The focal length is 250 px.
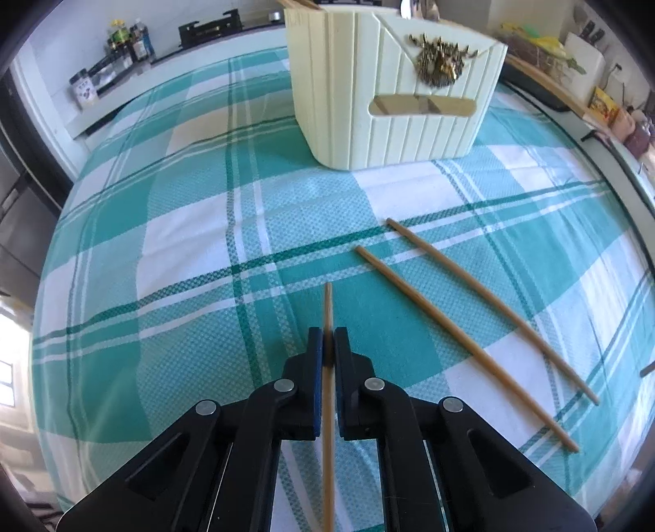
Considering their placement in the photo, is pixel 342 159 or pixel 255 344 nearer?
pixel 255 344

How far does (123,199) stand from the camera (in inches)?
7.46

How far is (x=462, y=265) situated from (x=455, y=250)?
0.038 ft

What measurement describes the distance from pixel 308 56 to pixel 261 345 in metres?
0.181

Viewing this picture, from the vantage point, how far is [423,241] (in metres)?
0.152

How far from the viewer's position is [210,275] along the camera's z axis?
0.149 meters

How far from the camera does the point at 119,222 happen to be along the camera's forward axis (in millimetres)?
175

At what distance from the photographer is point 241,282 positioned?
5.74 inches

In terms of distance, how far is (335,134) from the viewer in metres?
0.157

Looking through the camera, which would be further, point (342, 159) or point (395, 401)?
point (342, 159)

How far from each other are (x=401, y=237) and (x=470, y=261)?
0.167ft

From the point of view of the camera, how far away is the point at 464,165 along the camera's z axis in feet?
0.634

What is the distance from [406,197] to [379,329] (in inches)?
3.91

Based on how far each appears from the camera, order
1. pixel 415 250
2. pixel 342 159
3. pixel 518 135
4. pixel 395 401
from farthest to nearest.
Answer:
pixel 518 135, pixel 342 159, pixel 415 250, pixel 395 401

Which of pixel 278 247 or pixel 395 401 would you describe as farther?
pixel 278 247

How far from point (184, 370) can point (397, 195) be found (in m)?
0.183

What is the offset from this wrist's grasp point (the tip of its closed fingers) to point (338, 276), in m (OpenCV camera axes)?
(0.008, -0.032, 0.016)

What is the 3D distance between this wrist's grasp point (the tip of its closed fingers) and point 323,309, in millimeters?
16

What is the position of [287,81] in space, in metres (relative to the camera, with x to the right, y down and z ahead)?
(-0.054, -0.270, 0.284)

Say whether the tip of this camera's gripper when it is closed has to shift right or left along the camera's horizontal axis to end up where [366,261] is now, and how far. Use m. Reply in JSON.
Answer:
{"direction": "right", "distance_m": 0.025}

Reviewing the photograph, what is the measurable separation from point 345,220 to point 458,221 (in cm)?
8.4

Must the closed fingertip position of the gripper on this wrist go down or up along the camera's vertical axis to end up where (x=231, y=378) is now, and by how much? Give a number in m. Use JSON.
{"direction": "down", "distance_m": 0.023}

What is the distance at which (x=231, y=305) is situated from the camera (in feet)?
0.456

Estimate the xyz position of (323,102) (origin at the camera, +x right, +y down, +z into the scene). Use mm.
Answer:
(-1, -109, 138)

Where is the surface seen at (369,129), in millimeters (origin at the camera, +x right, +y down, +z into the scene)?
(30, -98, 153)

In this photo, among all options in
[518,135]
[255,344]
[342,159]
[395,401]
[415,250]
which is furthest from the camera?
[518,135]

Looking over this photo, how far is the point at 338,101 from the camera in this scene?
132mm
